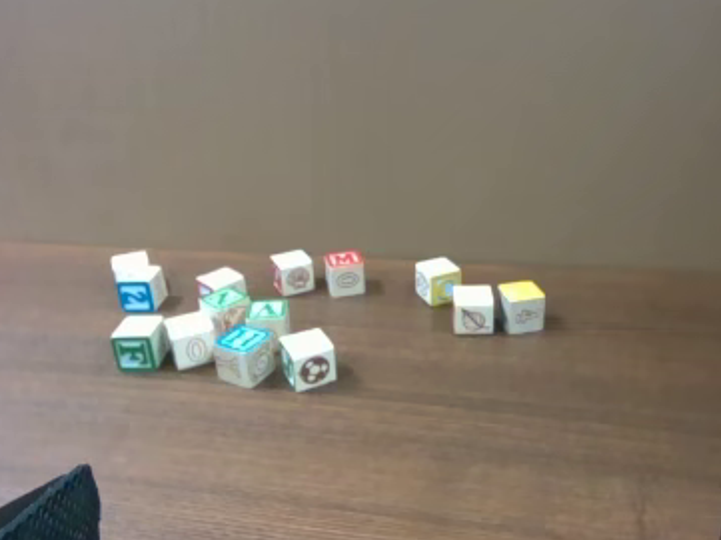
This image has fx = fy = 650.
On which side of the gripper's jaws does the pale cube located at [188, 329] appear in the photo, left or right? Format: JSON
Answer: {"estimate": "left"}
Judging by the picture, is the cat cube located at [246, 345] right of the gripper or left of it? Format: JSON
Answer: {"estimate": "left"}
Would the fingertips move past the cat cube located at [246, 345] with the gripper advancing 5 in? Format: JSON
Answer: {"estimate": false}
